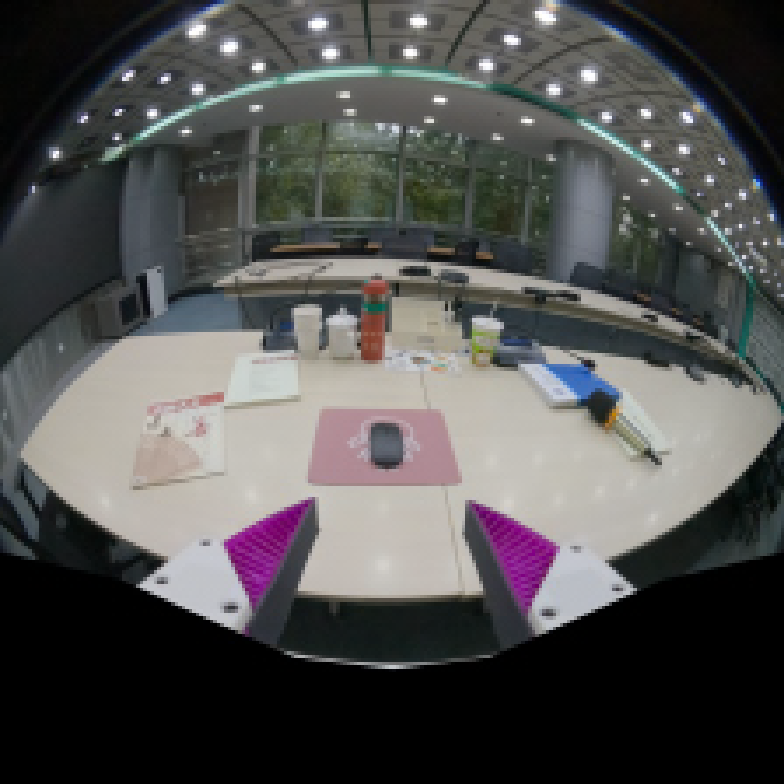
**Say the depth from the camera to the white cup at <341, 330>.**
794 mm

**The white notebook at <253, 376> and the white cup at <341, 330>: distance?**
260 mm

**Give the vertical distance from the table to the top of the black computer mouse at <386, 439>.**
20 mm

